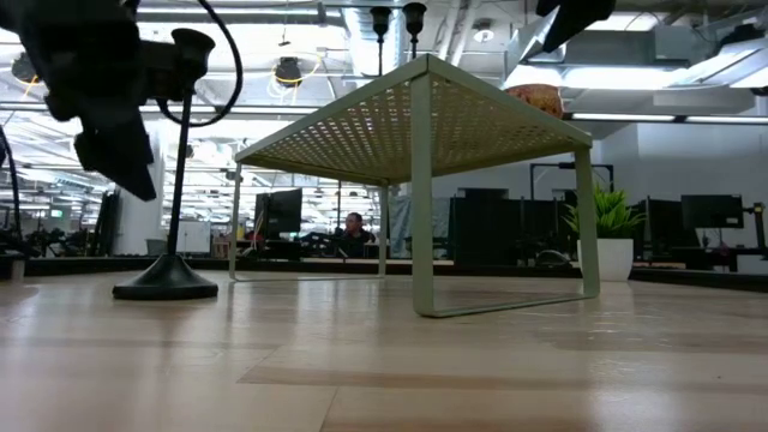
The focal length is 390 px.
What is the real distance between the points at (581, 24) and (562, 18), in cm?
2.3
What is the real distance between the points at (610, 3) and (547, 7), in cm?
12.6
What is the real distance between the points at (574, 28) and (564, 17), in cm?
1.8
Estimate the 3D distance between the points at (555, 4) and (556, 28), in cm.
8.8
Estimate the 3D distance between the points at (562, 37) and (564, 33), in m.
0.006
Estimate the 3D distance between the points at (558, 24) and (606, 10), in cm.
5.8
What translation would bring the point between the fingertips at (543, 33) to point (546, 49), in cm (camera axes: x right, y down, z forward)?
1.8, 0.3, 3.4
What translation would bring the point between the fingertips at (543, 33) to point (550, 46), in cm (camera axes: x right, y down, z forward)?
2.1, 0.0, 3.3
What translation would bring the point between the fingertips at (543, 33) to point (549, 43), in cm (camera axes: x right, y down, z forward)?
2.0, -0.3, 3.3
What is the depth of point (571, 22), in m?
0.444
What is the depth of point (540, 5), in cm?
37.7
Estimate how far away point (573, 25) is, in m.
0.443
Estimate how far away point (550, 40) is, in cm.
45.0
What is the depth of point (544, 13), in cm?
37.7
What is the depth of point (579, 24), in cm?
44.1
